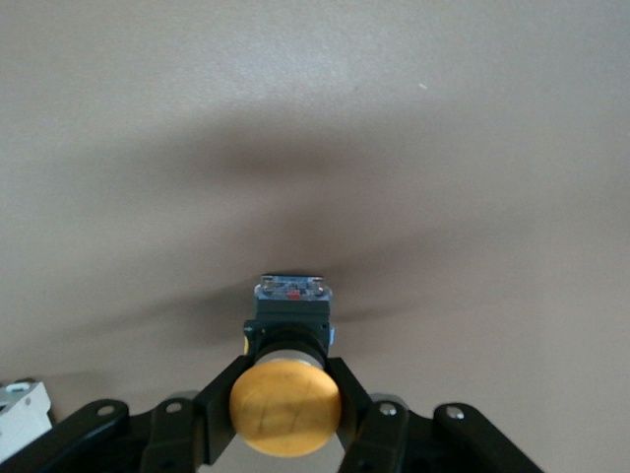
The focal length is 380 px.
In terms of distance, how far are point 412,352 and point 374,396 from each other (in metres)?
0.101

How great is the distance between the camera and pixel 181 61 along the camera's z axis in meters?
0.163

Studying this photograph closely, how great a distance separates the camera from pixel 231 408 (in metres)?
0.124

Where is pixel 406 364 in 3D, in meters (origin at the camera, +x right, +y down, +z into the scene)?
(0.050, 0.072, 0.217)

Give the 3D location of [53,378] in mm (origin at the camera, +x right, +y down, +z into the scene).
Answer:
(-142, 76, 204)

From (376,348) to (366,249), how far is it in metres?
0.059

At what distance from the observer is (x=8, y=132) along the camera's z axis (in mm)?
167

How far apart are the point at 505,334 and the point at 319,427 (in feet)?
0.464

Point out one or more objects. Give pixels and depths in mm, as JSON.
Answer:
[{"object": "orange-yellow button", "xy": [285, 406], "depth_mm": 121}]

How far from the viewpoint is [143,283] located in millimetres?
191

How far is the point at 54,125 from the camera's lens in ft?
0.548

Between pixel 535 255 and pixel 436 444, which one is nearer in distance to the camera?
pixel 436 444

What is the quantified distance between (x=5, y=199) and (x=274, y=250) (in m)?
0.126

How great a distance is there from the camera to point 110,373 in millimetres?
205

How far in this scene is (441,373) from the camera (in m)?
0.220

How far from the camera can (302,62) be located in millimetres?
167

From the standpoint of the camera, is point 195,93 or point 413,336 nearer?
point 195,93

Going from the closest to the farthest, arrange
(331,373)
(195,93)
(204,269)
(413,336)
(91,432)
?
(91,432) → (331,373) → (195,93) → (204,269) → (413,336)
